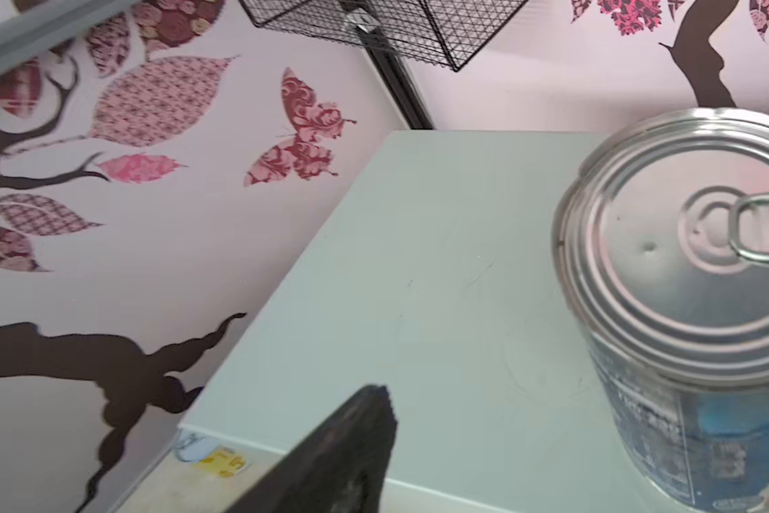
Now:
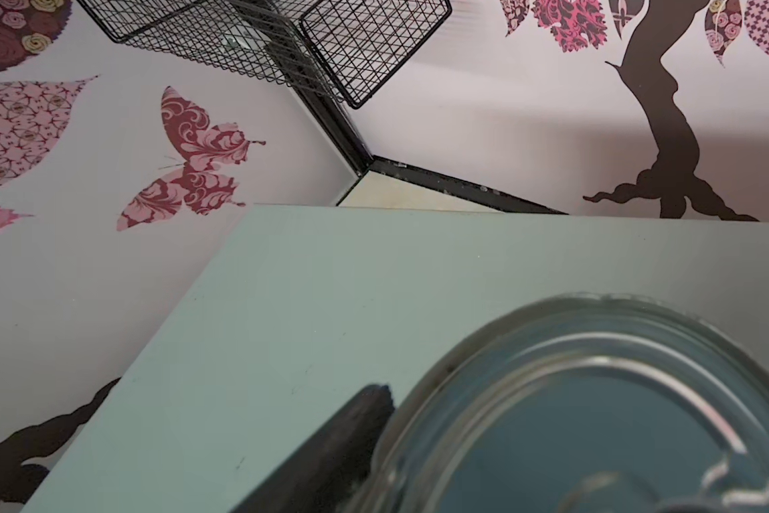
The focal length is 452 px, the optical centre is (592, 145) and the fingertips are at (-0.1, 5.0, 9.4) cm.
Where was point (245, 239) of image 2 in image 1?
[384, 160]
